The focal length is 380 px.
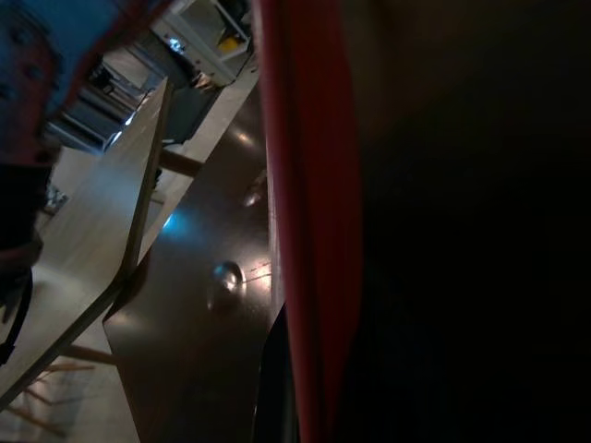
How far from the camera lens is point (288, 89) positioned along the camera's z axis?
6.1 centimetres

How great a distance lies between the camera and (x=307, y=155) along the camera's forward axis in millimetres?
63

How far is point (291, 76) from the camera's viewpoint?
61mm
